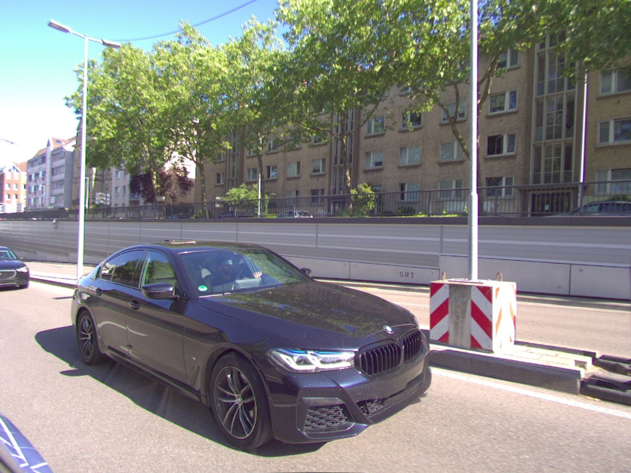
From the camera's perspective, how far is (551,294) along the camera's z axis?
463 inches

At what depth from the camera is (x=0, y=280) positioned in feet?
43.1

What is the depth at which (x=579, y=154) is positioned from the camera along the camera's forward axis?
2262 cm

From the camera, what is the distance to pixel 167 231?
2722 centimetres

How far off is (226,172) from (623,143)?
3685cm

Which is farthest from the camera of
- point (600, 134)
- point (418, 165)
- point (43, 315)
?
point (418, 165)

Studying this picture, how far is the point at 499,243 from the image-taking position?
12722mm

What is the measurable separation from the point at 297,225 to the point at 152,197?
38109 millimetres

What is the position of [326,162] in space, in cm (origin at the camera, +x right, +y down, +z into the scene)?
(99, -659, 3610)

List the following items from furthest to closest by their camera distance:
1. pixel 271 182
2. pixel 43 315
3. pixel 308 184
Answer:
pixel 271 182 > pixel 308 184 > pixel 43 315

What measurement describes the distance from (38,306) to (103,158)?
41080 millimetres

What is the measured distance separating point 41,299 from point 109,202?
5299 centimetres

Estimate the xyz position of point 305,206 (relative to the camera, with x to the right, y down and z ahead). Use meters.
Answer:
(-0.94, -2.83, 37.82)

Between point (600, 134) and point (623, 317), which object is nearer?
point (623, 317)

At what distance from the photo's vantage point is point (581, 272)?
1114 centimetres

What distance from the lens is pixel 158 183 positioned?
45846mm

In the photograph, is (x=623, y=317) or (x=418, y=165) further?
(x=418, y=165)

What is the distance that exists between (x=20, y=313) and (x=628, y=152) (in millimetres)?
27366

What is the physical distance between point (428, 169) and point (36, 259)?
47.3 metres

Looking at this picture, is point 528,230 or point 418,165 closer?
point 528,230

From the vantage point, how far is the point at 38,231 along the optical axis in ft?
157

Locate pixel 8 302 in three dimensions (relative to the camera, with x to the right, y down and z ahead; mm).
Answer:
(-7834, 1649, 10118)

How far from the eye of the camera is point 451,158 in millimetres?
28153
